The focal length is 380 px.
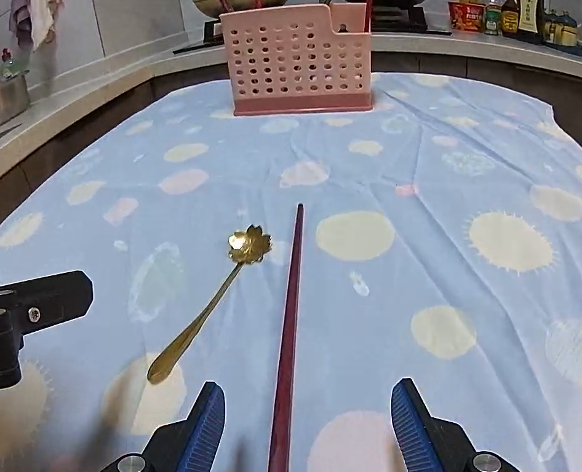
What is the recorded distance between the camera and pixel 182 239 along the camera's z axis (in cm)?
26.6

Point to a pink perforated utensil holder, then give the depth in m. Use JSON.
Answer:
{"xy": [303, 62], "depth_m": 0.449}

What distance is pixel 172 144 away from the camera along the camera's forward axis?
1.451 feet

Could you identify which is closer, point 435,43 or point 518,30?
point 435,43

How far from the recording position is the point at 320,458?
0.129m

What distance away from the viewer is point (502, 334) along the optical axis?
166 mm

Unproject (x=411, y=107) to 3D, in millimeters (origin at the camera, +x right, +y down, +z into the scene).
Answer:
(156, -175, 472)

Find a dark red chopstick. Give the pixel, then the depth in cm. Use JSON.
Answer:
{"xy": [285, 381], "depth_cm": 16.1}

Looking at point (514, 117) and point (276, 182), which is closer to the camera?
point (276, 182)

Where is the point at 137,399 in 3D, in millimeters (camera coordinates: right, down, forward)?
(-75, 75, 160)

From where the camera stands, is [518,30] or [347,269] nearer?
[347,269]

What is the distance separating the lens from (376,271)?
21.7 centimetres

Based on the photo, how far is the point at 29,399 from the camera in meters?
0.161

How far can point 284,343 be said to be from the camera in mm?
180

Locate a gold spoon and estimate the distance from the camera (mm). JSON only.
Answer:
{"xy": [171, 356], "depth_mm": 180}

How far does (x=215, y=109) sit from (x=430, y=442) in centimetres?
54.3

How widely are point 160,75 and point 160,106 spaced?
363 millimetres

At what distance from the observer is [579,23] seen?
85.7 centimetres

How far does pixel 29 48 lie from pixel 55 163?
2.118ft

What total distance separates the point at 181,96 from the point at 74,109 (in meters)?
0.221
